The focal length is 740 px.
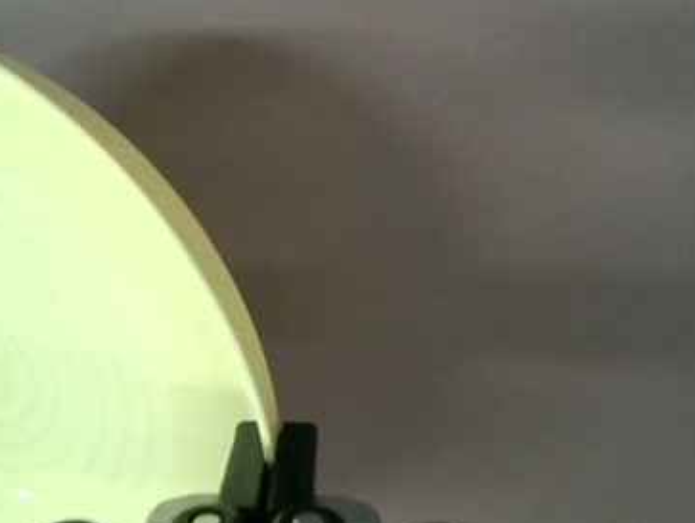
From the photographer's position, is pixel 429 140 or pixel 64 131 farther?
pixel 429 140

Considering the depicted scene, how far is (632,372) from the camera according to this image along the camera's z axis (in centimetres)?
26.8

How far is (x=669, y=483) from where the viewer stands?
11.21 inches

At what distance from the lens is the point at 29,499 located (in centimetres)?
21.2

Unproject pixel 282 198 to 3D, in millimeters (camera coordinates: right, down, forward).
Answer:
(-23, -22, 259)

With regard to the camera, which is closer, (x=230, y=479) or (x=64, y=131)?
(x=230, y=479)

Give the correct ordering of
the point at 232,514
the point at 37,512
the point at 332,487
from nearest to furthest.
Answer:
1. the point at 232,514
2. the point at 37,512
3. the point at 332,487

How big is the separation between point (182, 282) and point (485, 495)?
181 millimetres

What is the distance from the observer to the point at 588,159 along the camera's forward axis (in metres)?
0.240

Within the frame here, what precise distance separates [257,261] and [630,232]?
12.9 centimetres

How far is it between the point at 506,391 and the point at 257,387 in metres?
0.153

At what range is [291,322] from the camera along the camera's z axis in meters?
0.277

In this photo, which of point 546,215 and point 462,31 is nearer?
point 462,31

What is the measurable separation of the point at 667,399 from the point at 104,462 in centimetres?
19.3

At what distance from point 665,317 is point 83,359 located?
0.190 m

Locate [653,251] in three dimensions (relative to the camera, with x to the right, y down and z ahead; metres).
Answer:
(0.102, -0.003, 0.250)

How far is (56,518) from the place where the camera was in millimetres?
210

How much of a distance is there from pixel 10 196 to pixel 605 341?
0.199 metres

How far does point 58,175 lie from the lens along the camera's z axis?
165mm

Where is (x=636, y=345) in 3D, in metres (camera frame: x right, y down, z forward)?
(0.101, 0.029, 0.264)

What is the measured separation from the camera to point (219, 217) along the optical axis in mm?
264

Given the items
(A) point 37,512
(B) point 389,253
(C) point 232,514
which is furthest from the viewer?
(B) point 389,253

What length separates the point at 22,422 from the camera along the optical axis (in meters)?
0.203
